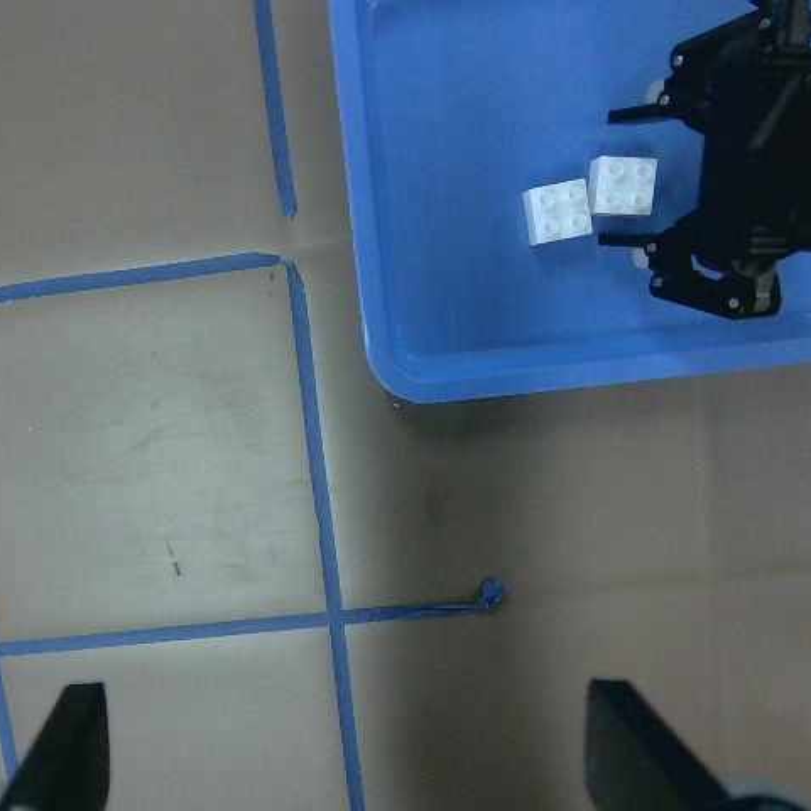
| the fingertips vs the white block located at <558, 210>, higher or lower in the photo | lower |
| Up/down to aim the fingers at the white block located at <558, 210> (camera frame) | up |
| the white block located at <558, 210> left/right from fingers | right 14 cm |
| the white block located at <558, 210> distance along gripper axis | 32 cm |
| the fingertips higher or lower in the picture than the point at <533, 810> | higher |
